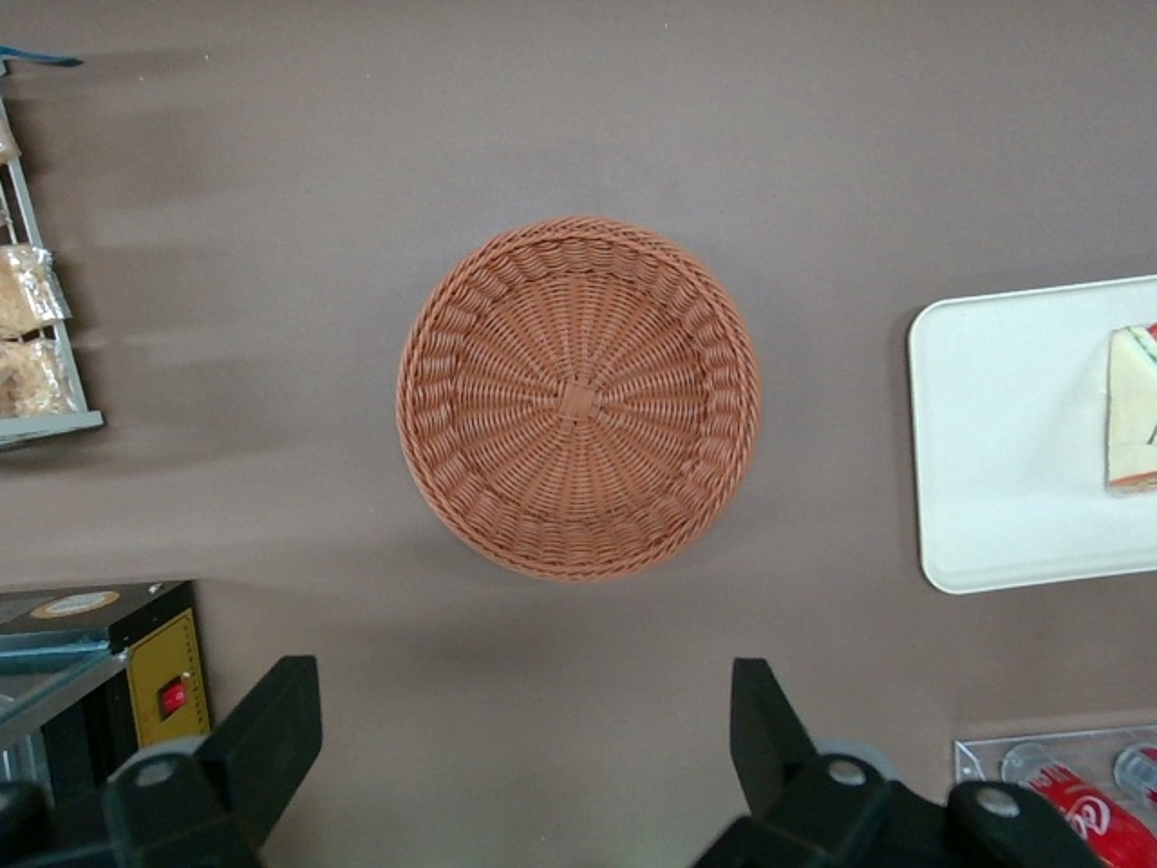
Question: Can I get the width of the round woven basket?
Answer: roughly 28.8 cm

